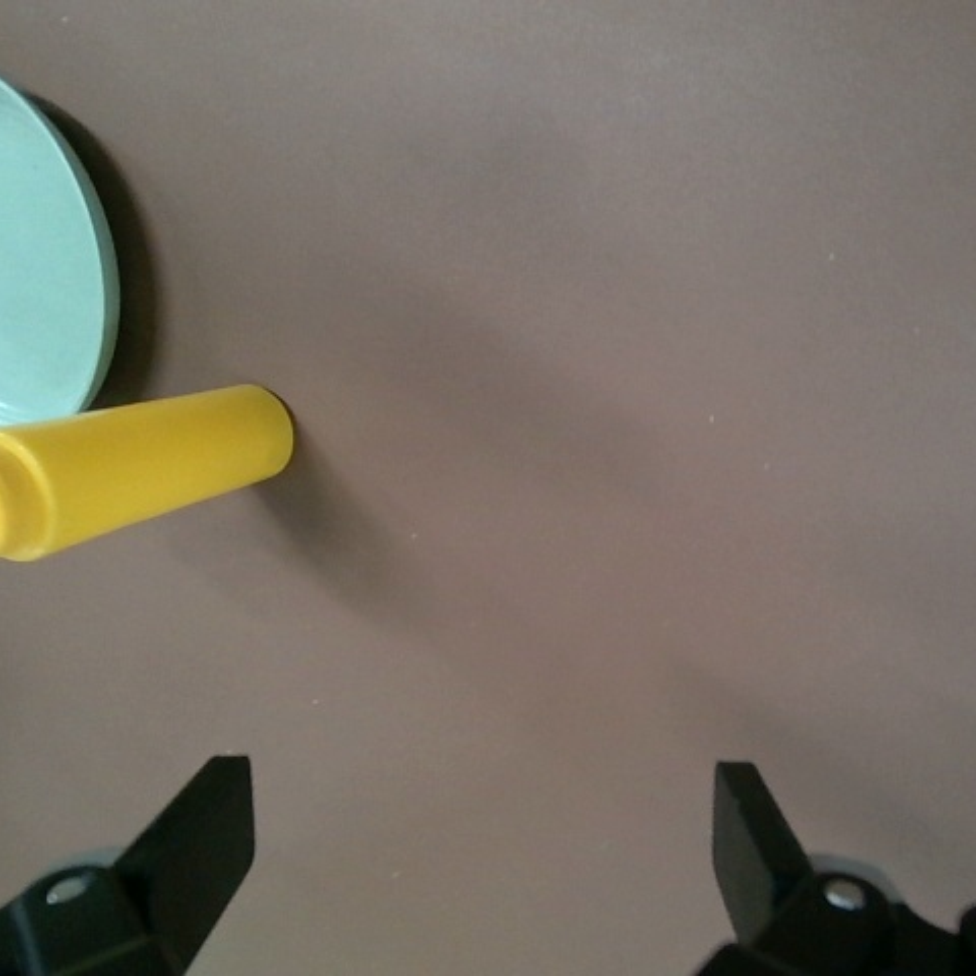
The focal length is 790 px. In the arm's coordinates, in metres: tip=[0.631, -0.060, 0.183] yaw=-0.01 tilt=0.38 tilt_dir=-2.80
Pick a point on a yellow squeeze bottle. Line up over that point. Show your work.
Yellow squeeze bottle: pixel (23, 493)
Where the gripper would land: (668, 532)
Offset right in the picture ~ -0.195 m
Offset up in the picture ~ 0.034 m
Picture right, in the arm's axes = (cos(yaw), sin(yaw)) = (cos(-0.01), sin(-0.01)) = (1.000, -0.010)
Picture up, in the arm's axes = (-sin(yaw), cos(yaw)) = (0.010, 1.000)
Move = offset right * picture right + offset up * picture up = -0.195 * (1.000, -0.010) + 0.034 * (0.010, 1.000) = (-0.195, 0.036) m
Target = tip + move = (0.631, -0.060) + (-0.195, 0.036) = (0.436, -0.024) m
Distance to move = sqrt((-0.195)**2 + 0.036**2) = 0.198 m
Lined up before moving (within 0.02 m)? 0.198 >= 0.02, so no
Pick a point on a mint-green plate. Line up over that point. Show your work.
Mint-green plate: pixel (1, 259)
Where the gripper would land: (668, 532)
Offset right in the picture ~ -0.370 m
Offset up in the picture ~ 0.120 m
Picture right, in the arm's axes = (cos(yaw), sin(yaw)) = (cos(-0.01), sin(-0.01)) = (1.000, -0.010)
Picture up, in the arm's axes = (-sin(yaw), cos(yaw)) = (0.010, 1.000)
Move = offset right * picture right + offset up * picture up = -0.370 * (1.000, -0.010) + 0.120 * (0.010, 1.000) = (-0.369, 0.124) m
Target = tip + move = (0.631, -0.060) + (-0.369, 0.124) = (0.262, 0.064) m
Distance to move = sqrt((-0.369)**2 + 0.124**2) = 0.389 m
Lined up before moving (within 0.02 m)? 0.389 >= 0.02, so no
